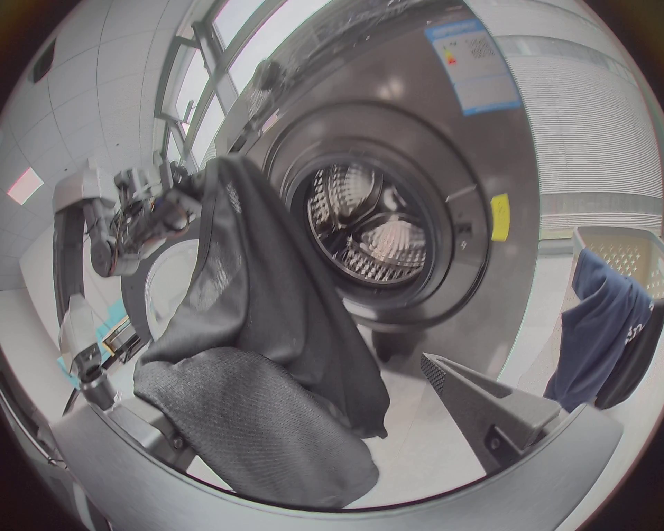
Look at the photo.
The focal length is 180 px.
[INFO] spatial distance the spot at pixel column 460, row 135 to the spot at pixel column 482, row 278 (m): 0.187
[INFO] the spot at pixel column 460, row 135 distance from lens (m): 0.138
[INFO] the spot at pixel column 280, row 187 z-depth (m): 0.342
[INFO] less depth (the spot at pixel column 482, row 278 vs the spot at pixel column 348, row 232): spot at pixel column 482, row 278
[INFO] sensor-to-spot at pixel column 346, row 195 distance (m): 0.599
